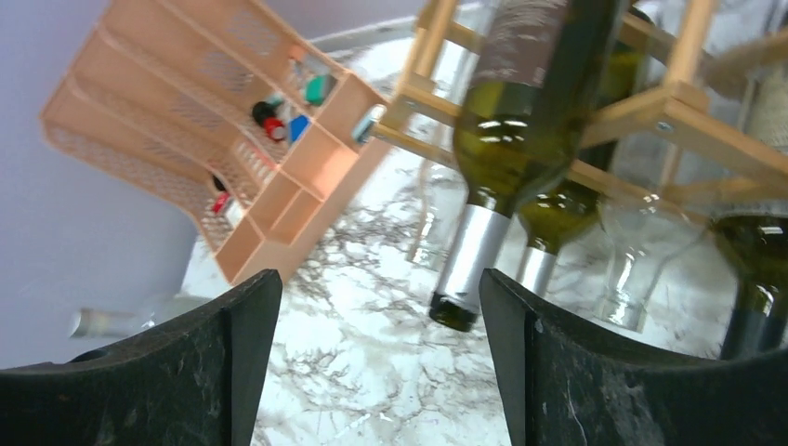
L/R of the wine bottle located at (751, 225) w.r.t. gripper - Right
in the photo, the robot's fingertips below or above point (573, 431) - Above
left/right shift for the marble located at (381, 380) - Left by 1.2 cm
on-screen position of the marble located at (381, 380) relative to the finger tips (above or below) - Below
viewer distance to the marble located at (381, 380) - 48.7 cm
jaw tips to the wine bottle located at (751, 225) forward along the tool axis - 8.9 cm
